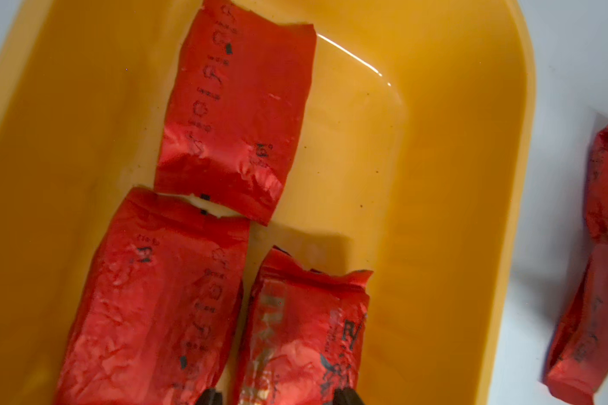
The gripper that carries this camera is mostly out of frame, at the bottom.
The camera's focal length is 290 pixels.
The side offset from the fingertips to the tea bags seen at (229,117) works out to 2.1 cm to the left.
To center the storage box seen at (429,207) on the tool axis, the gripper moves 7.6 cm to the right and 3.4 cm up.
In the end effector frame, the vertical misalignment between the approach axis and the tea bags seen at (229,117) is 7.5 cm up.
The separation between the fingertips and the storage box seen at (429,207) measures 11.1 cm.
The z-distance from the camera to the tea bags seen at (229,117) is 12.2 cm.
